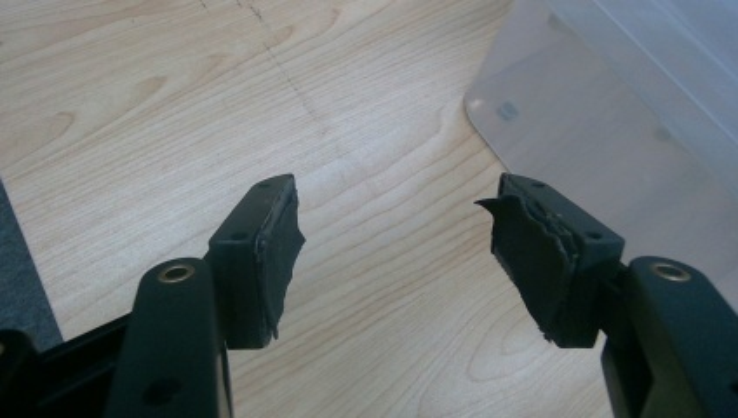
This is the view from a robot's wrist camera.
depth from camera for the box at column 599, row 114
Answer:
Roughly 15.1 cm from the viewpoint.
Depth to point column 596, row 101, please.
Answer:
The camera is 14.9 cm from point column 596, row 101.
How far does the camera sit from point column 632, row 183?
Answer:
Roughly 15.5 cm.
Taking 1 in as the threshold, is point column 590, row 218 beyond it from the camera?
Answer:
Yes
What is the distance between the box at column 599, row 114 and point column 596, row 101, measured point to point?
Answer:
Close to 0.5 cm.
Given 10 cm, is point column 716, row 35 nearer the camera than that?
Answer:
No
